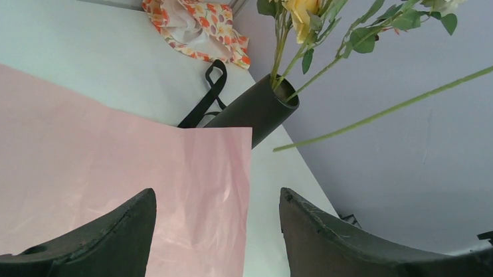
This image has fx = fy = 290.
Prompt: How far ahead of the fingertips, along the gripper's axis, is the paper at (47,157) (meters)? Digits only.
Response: 0.173

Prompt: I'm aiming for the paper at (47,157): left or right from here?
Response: left

